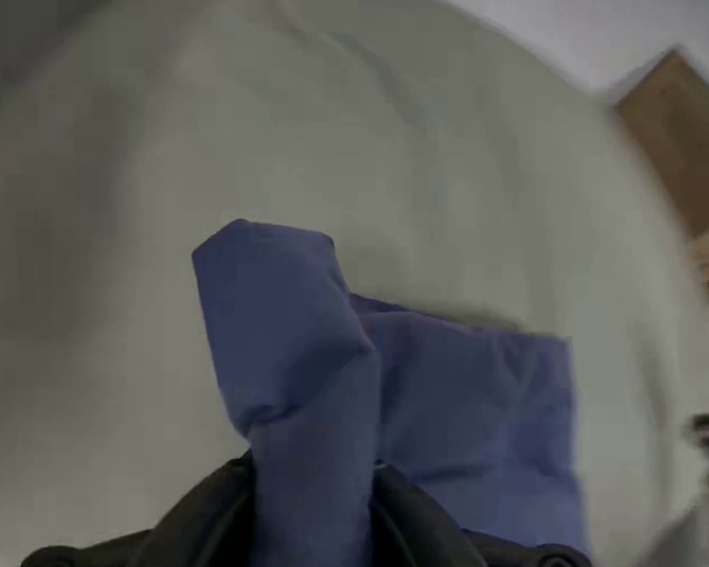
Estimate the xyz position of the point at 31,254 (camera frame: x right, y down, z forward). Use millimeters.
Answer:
(-209, -28, 133)

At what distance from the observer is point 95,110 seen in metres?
0.181

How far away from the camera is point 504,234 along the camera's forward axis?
0.239 meters

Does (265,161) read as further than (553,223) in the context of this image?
No

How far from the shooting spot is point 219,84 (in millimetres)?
217

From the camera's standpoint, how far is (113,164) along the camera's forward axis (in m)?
0.169

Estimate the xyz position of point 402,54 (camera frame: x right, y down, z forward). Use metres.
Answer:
(0.064, -0.263, 0.304)

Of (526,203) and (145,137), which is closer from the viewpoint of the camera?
(145,137)

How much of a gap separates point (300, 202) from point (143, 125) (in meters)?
0.141

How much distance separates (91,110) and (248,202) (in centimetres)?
18.5

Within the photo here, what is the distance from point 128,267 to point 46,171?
0.425 ft

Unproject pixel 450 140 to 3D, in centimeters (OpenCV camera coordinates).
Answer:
(8.7, -12.6, 25.7)

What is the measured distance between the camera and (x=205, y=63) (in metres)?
0.225

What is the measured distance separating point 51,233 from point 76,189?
0.119ft

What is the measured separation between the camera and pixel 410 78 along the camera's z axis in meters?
0.283

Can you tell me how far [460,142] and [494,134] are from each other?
0.189 ft

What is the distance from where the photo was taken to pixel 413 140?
0.797ft

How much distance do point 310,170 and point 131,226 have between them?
0.121 meters

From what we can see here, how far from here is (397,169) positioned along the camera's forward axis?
0.746 feet

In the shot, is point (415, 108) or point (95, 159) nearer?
point (95, 159)

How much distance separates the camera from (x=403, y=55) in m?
0.304

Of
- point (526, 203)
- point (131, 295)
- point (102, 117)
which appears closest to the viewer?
point (131, 295)

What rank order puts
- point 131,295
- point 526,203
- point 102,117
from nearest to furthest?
point 131,295 < point 102,117 < point 526,203
